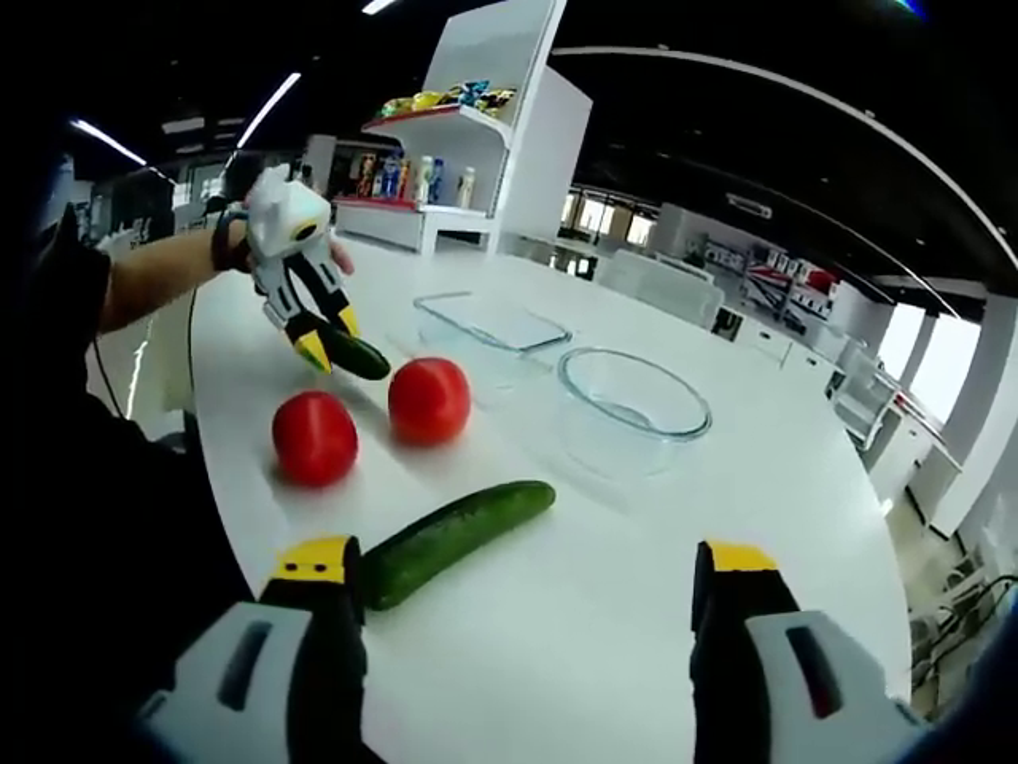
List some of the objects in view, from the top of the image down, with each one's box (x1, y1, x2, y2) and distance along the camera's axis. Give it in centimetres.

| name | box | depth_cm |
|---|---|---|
| white cabinet | [336, 0, 592, 256] | 112.7 |
| white display shelf | [363, 105, 512, 154] | 102.2 |
| white chair | [598, 250, 724, 331] | 108.3 |
| white cabinet | [733, 317, 792, 364] | 191.9 |
| round glass bowl | [557, 347, 713, 479] | 39.8 |
| red tomato | [388, 358, 471, 446] | 25.5 |
| red tomato | [272, 392, 358, 487] | 19.0 |

